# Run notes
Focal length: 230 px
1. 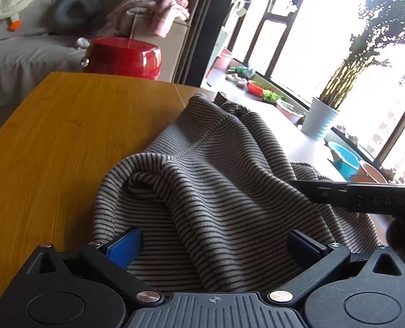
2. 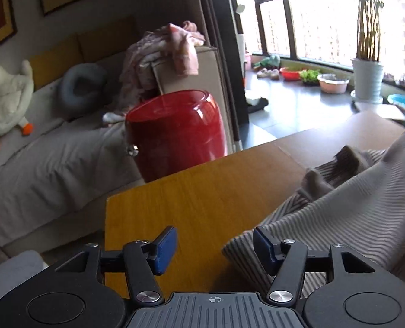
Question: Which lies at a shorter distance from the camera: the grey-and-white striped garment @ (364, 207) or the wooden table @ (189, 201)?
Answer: the grey-and-white striped garment

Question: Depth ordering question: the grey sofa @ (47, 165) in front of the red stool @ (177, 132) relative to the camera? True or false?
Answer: false

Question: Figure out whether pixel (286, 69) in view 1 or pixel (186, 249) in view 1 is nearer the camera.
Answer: pixel (186, 249) in view 1

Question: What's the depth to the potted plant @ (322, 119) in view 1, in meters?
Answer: about 1.77 m

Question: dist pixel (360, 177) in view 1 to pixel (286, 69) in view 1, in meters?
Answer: about 2.00 m

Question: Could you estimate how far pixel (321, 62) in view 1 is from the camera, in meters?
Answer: about 2.21 m

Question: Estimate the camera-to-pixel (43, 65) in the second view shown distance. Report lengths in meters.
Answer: about 1.09 m

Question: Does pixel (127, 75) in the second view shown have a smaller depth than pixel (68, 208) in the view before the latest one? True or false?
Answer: false

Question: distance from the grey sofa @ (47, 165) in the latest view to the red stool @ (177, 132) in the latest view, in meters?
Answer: about 0.61 m

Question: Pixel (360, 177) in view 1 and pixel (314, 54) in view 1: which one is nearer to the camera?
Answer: pixel (360, 177) in view 1

